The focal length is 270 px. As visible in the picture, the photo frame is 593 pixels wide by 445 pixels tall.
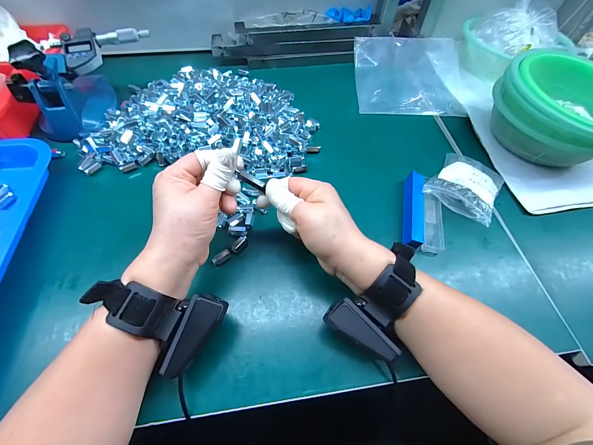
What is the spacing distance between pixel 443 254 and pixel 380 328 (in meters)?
0.146

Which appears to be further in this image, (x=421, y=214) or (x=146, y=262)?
(x=421, y=214)

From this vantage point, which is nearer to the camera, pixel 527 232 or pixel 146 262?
pixel 146 262

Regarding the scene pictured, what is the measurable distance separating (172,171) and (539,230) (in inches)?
17.81

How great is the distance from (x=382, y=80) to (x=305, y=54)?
6.24 inches

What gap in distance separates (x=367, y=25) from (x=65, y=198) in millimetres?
572

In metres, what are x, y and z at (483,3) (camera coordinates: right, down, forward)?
(0.368, -0.431, 0.538)

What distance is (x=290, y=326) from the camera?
0.286 meters

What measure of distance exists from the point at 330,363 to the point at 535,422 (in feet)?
0.518

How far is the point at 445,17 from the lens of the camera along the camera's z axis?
607mm

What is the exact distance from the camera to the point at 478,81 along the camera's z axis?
520mm

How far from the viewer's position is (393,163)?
1.346 ft

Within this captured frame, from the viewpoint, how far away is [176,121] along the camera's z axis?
1.272ft

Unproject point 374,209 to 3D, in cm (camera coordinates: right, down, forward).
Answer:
(10.6, -1.8, 37.2)

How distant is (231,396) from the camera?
25.2cm

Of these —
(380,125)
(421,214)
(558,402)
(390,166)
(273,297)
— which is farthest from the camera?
(380,125)

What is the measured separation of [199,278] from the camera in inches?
12.08

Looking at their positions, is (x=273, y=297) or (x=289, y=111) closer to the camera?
(x=273, y=297)

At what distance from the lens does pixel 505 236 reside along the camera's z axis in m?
0.350

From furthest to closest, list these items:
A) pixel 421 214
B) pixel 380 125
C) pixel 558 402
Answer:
pixel 380 125, pixel 421 214, pixel 558 402

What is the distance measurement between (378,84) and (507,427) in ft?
1.642

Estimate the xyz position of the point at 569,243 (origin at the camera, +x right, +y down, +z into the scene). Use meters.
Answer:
(0.347, 0.027, 0.348)

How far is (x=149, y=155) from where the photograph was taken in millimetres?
393
